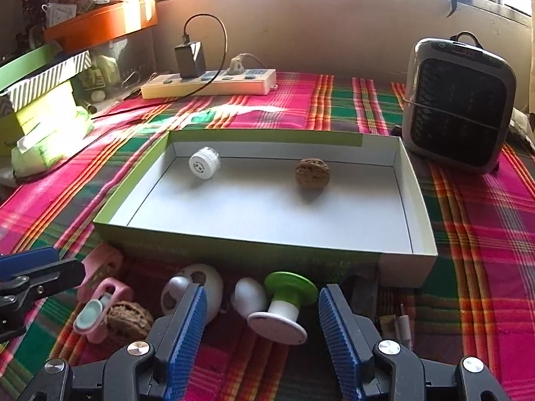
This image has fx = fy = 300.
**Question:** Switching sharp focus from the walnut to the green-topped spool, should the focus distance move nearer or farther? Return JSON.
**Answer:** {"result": "nearer"}

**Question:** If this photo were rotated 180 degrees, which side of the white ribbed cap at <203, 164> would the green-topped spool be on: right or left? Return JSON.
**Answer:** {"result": "left"}

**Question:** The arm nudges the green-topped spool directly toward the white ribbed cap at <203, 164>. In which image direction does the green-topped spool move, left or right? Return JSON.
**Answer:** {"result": "left"}

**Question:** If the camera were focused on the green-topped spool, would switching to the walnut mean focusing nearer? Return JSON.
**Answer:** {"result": "no"}

